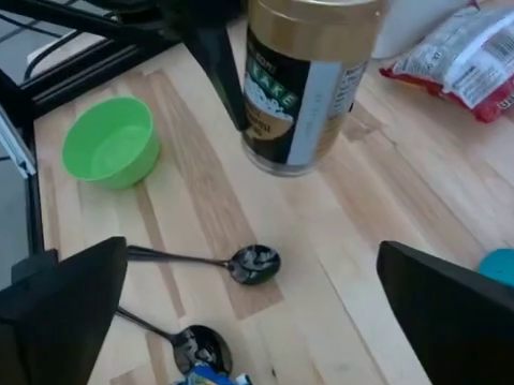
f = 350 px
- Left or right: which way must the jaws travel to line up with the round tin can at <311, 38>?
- Right
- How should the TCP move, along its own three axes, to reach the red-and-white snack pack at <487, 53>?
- Right 0.232 m, up 0.066 m, forward 0.248 m
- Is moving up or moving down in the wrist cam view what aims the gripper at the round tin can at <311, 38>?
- Up
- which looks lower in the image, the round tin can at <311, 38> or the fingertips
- The fingertips
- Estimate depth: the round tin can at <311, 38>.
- 0.135 m
